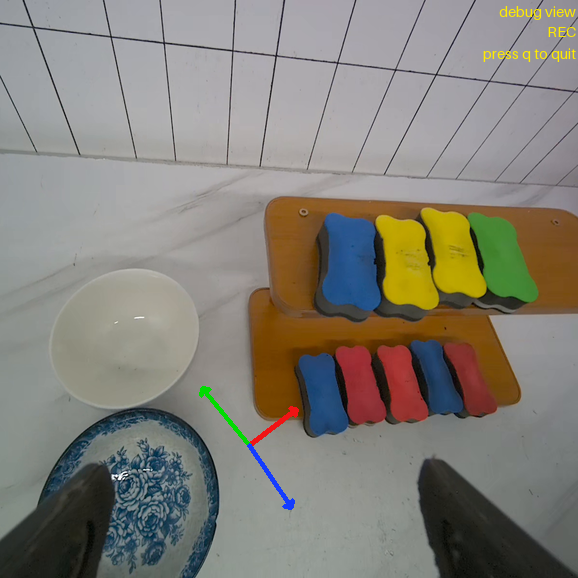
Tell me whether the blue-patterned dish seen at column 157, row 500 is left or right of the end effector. left
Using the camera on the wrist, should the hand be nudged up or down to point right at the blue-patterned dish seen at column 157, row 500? down
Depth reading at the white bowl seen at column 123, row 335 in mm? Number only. 320
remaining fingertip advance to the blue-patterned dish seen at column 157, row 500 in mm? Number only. 99
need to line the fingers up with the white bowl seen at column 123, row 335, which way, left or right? left
